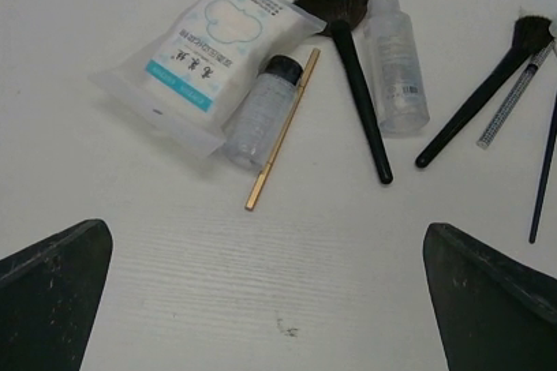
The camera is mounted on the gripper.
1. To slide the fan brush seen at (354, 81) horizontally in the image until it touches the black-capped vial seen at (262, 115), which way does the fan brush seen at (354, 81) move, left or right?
left
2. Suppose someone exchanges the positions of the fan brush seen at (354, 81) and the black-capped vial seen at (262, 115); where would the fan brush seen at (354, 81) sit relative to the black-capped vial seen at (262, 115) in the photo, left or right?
left
